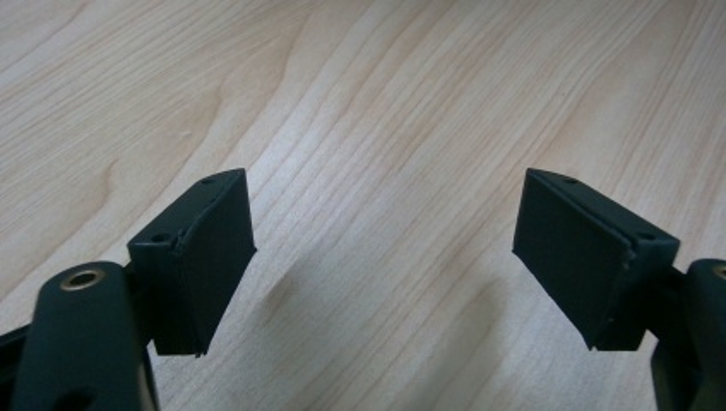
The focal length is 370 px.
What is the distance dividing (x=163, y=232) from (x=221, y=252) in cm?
1.6

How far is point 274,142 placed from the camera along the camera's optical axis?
0.141 metres

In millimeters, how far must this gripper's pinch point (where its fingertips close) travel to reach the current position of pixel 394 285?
30

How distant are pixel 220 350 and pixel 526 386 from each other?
8.6 centimetres

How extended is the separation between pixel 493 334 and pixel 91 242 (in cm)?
13.1

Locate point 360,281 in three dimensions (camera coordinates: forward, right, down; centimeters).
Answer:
(11.5, -0.1, 2.3)

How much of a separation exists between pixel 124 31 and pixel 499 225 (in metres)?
0.187

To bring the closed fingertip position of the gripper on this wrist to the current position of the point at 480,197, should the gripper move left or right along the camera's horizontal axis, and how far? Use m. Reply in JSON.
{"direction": "right", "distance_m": 0.036}

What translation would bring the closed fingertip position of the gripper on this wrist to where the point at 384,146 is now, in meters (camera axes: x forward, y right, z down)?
(0.032, 0.003, -0.018)

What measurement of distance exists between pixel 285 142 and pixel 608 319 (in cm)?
11.4

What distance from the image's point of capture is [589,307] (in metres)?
0.077

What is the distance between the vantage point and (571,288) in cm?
8.3

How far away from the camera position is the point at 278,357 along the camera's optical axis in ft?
0.344

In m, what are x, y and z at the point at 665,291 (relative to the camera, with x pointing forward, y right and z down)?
(0.068, 0.056, 0.016)

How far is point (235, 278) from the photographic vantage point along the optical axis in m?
0.088

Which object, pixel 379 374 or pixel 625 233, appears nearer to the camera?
pixel 625 233

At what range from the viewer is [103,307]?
0.186ft

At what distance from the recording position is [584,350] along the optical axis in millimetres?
105

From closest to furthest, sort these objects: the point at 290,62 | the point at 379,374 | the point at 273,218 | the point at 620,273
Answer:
the point at 620,273 < the point at 379,374 < the point at 273,218 < the point at 290,62

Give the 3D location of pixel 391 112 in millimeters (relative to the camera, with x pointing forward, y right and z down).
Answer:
(148, 11, -37)

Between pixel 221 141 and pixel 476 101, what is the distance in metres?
0.102

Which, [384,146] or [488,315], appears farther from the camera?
[384,146]

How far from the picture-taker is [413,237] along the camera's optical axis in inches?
4.82

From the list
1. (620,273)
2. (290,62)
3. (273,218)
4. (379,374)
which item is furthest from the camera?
(290,62)

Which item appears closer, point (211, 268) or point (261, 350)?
point (211, 268)

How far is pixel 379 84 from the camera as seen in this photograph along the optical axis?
156 millimetres

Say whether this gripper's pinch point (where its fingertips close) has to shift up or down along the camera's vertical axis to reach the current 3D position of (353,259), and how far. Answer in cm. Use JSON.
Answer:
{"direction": "down", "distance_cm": 2.2}
